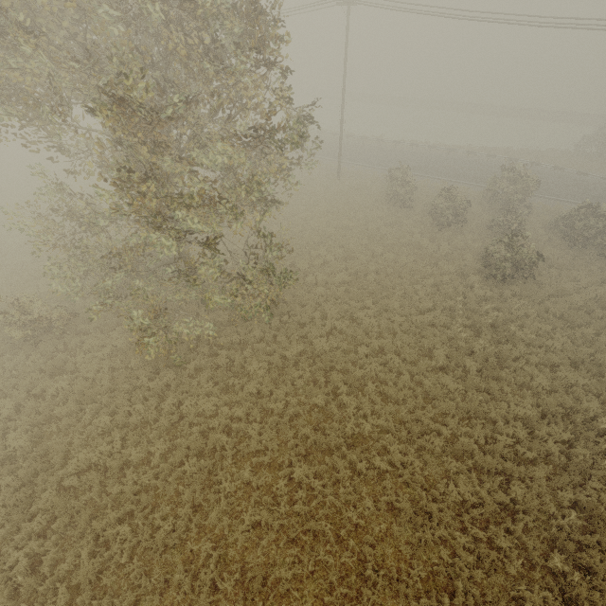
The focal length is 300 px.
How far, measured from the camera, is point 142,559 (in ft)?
27.0

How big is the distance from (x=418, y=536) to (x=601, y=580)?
4.64 metres

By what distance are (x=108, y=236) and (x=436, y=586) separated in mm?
14600

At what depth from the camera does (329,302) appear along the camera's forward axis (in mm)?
15578

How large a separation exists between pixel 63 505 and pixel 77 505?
0.42 m

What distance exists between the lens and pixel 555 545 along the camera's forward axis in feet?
27.8

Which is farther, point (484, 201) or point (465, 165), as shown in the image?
point (465, 165)

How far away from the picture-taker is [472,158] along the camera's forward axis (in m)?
33.5

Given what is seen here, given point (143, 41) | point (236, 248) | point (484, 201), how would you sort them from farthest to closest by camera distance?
point (484, 201) > point (236, 248) > point (143, 41)

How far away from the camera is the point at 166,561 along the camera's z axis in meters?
8.22

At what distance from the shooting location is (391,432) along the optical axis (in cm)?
1083

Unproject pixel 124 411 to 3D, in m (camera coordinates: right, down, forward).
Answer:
(-6.68, 4.06, 11.34)

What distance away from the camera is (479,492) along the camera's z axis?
9266mm

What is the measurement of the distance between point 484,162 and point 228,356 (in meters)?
33.8

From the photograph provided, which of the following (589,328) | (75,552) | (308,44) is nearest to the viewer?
(75,552)

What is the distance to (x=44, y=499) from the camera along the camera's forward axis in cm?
905

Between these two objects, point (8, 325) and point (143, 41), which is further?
point (8, 325)

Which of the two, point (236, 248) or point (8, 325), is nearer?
point (8, 325)

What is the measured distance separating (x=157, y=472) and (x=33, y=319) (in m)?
9.42

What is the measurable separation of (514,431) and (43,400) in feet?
58.3

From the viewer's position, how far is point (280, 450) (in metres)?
10.4

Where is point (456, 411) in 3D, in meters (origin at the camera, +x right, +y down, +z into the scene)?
(5.74, 4.04, 11.30)
